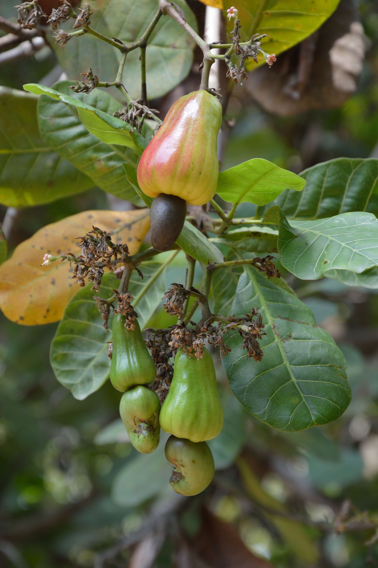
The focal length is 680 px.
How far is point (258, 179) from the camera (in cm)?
40.4
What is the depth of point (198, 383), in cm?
38.1
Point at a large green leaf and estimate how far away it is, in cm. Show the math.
Pixel: (286, 361)
Edge pixels: (245, 266), (314, 425)
Size in pixels = sqrt((314 - 245)^2 + (425 - 266)^2) = 173 px
Physical size: about 10.8 cm
Depth = focal length * physical size / size in pixels = 680 * 10.8 / 173 = 42.5 cm
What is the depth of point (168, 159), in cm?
35.4
